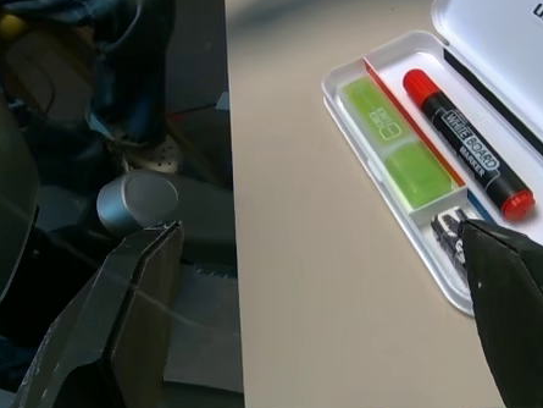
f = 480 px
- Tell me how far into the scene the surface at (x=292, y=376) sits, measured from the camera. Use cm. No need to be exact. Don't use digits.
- Twenty-three centimetres.
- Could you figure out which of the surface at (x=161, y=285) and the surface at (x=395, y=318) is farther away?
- The surface at (x=395, y=318).
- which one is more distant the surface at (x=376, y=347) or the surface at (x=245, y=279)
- The surface at (x=245, y=279).
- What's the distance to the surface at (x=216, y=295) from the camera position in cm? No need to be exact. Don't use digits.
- Eighty-four centimetres.
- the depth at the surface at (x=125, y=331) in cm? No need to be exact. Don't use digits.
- Eight centimetres.
